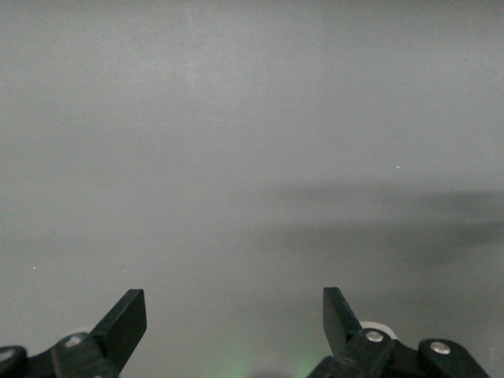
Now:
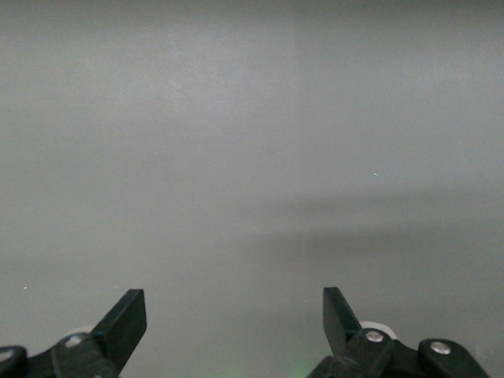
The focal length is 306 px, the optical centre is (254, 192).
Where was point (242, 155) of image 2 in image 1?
[258, 141]
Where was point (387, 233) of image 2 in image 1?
[405, 228]
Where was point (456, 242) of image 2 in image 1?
[477, 241]
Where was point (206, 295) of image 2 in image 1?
[216, 284]
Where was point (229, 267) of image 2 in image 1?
[240, 256]
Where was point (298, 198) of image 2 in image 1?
[314, 189]
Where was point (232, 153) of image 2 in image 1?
[249, 139]
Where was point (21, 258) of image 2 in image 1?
[29, 239]
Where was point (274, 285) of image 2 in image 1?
[285, 276]
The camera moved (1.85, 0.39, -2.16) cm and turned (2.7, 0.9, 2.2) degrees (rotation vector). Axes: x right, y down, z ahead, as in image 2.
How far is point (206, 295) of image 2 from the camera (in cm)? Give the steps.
Match in image 1: (216, 284)
Lens distortion: small
With the camera's turn undone = (216, 284) rotated by (-2.7, -0.9, -2.2) degrees = (214, 302)
Shift in x = 214 - 206 = 8 px, too small to triangulate
Depth ≈ 60.9 cm
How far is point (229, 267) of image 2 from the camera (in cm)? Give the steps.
Match in image 1: (240, 256)
Lens distortion: small
With the camera's turn undone = (240, 256) rotated by (-2.7, -0.9, -2.2) degrees = (238, 272)
Shift in x = 238 - 229 = 9 px, too small to triangulate
Depth ≈ 59.5 cm
